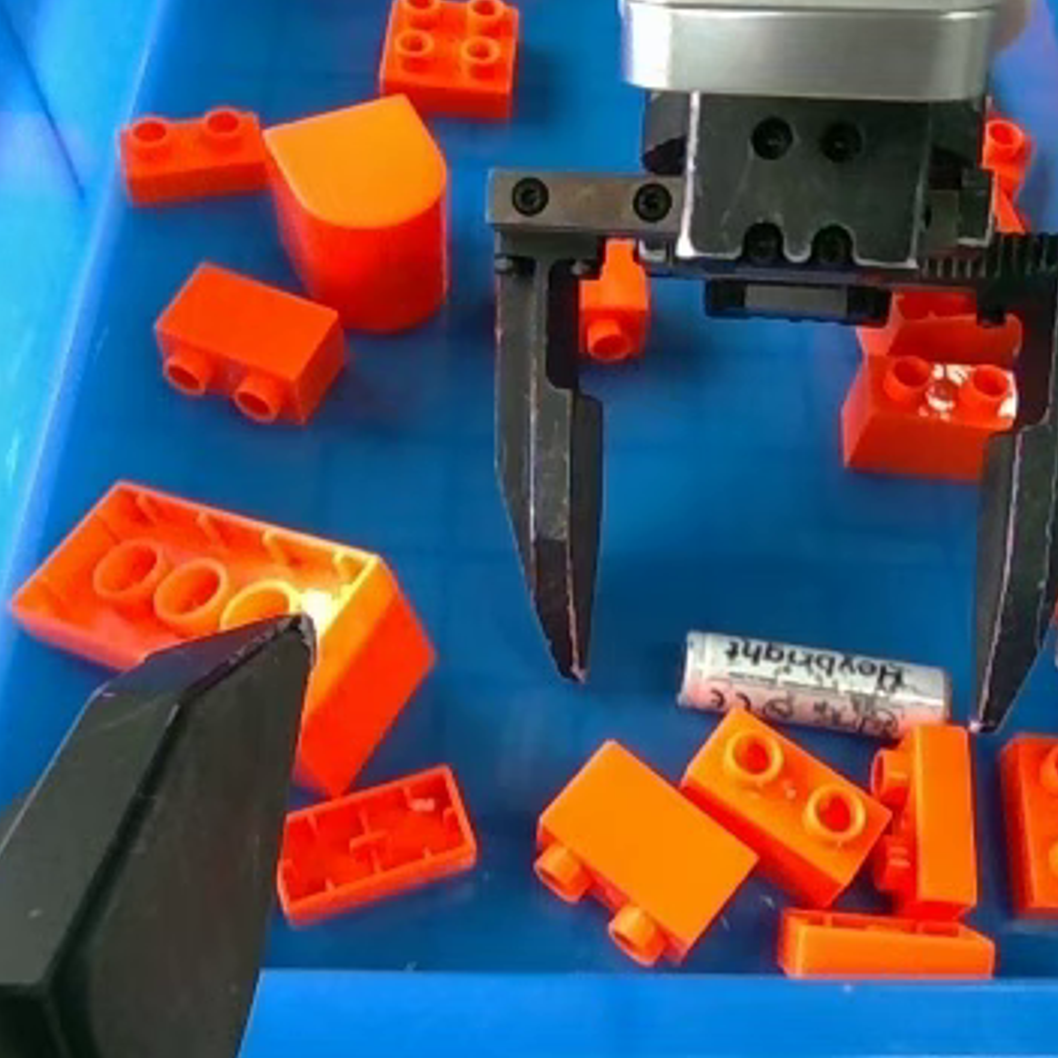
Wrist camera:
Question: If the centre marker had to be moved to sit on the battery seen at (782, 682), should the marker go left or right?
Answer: right

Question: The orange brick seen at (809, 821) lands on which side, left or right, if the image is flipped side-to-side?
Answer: left

